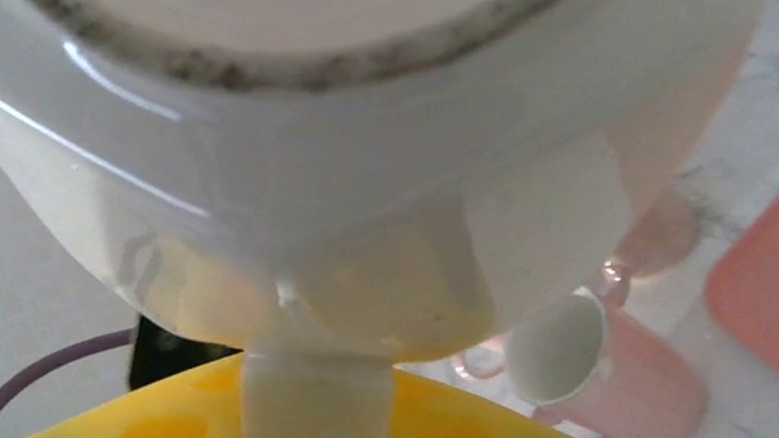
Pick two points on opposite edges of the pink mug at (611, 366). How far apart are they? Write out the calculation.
Real span ≈ 7.3 cm
Opposite edges: (581, 424), (635, 321)
Span in the image = √((635 − 581)² + (424 − 321)²) = 116 px
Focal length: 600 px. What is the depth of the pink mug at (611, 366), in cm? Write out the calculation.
Depth = focal length × real span / span in the image = 600 × 7.3 / 116 = 37.8 cm
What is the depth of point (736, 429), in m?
0.376
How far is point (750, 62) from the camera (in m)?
0.509
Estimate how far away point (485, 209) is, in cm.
6.1
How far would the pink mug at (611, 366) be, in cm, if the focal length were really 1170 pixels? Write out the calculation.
Depth = focal length × real span / span in the image = 1170 × 7.3 / 116 = 73.6 cm
